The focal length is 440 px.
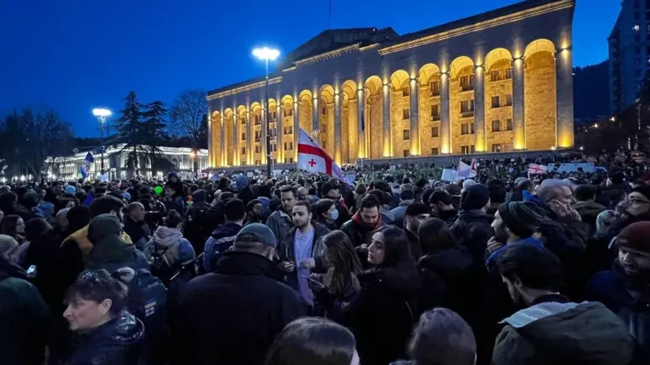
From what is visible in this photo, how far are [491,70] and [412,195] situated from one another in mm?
41386

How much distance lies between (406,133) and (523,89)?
1387 centimetres

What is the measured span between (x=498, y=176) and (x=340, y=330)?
21.8 metres

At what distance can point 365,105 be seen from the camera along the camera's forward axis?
2044 inches

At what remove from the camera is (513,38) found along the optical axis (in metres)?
39.2

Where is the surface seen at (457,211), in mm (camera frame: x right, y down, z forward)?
(1901, 420, 6309)

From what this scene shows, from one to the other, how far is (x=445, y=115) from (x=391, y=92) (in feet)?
24.7

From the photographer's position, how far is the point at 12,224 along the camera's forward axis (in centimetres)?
532

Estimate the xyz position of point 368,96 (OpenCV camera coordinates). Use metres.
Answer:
(5.30, -10.47, 53.28)

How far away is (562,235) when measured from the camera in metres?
3.60

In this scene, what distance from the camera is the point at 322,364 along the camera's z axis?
147 centimetres

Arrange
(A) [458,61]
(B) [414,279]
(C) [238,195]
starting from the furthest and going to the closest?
(A) [458,61] > (C) [238,195] > (B) [414,279]

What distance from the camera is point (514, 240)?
3602 millimetres

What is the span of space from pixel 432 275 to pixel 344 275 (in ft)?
2.24

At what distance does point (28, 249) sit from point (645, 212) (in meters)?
6.29

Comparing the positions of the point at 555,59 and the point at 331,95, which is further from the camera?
the point at 331,95

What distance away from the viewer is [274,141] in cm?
6047

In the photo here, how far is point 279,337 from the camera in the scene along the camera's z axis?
5.18ft

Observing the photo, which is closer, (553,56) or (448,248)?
(448,248)

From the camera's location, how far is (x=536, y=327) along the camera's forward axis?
6.04 ft

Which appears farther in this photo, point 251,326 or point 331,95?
point 331,95

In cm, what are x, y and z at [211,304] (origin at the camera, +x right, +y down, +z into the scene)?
(-68, 72, 262)

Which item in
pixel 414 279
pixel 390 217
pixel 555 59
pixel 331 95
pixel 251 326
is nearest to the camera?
pixel 251 326
